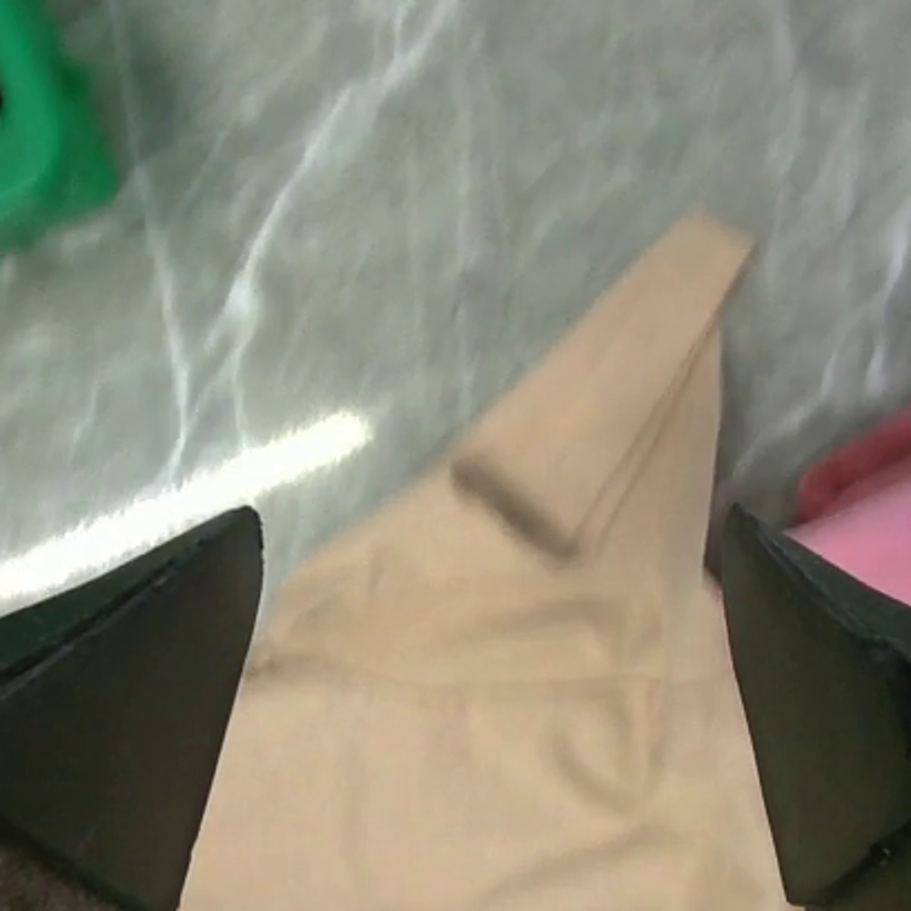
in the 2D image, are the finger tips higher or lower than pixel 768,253 Lower.
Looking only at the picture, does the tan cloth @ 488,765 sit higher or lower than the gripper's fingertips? Lower.
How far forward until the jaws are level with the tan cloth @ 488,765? 2.2 cm.
